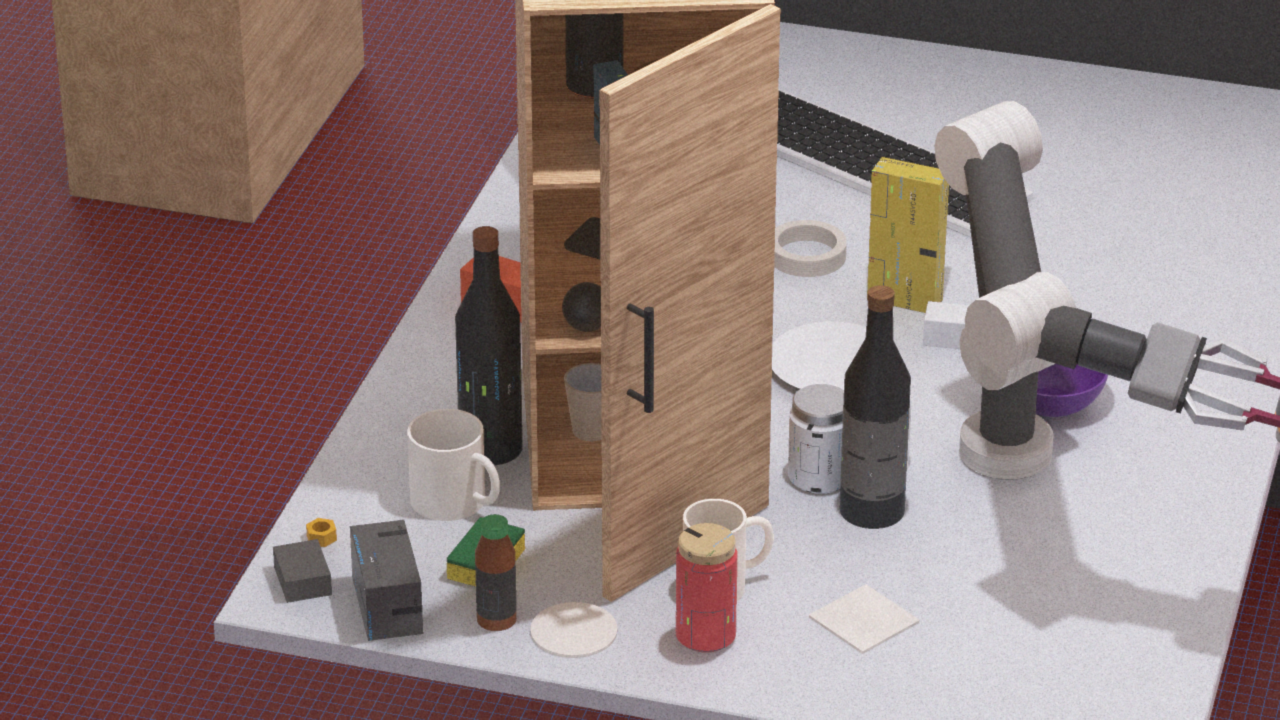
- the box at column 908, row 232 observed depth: 15.9ft
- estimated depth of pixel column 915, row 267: 16.0ft
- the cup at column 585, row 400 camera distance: 15.1ft
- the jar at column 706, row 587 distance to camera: 14.0ft
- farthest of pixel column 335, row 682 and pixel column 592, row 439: pixel column 335, row 682
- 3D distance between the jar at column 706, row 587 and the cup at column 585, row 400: 1.4ft
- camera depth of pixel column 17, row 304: 20.4ft
